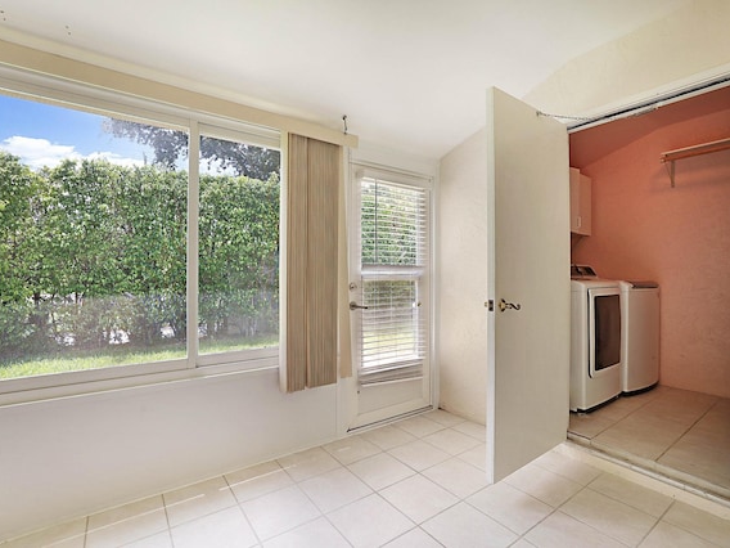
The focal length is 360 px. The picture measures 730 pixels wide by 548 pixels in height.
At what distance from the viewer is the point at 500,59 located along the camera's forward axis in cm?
220

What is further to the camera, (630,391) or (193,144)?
(630,391)

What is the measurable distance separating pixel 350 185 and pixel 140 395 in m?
1.86

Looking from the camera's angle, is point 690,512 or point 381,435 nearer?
point 690,512

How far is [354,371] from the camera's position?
8.96ft

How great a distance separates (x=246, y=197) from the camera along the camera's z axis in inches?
92.1

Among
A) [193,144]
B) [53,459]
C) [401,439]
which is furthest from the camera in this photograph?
[401,439]

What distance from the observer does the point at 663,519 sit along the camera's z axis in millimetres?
1773

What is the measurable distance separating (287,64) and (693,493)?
311 cm

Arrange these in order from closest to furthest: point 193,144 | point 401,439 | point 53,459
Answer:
point 53,459
point 193,144
point 401,439

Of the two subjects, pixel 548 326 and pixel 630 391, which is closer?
pixel 548 326

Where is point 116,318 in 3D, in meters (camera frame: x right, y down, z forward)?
(-1.33, 0.24, 1.93)

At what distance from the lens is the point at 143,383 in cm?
195

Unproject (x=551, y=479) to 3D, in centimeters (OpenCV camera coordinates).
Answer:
(109, 119, 213)

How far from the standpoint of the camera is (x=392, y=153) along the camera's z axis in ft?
9.63

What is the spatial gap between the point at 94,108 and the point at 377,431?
2704 millimetres

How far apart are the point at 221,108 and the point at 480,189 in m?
1.95

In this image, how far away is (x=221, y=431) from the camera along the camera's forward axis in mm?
2156

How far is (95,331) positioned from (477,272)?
2.55 meters

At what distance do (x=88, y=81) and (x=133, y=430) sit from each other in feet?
5.70

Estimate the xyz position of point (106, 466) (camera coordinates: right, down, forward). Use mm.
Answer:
(-1304, 967, 1817)

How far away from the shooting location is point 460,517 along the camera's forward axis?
1.79 meters

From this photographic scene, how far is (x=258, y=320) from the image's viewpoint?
7.82 feet
